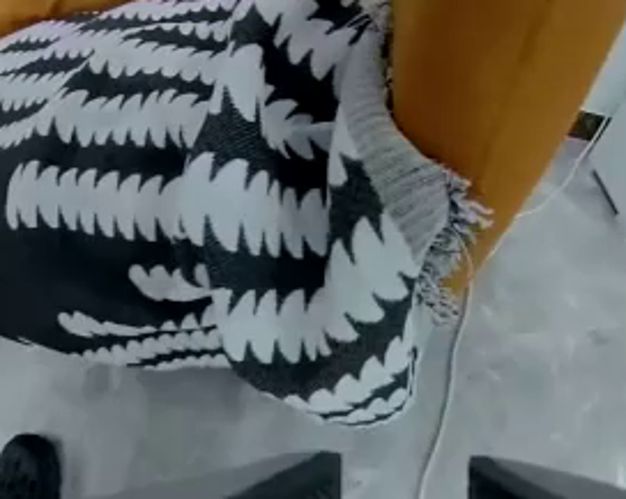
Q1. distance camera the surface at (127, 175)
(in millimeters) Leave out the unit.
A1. 240

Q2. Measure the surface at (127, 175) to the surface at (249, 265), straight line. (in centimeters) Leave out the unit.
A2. 11.7

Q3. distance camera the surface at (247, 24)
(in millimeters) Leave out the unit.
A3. 205

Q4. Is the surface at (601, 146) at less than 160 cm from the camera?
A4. yes

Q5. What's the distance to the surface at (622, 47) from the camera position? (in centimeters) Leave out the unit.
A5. 55.7

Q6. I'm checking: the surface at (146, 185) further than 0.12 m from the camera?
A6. yes

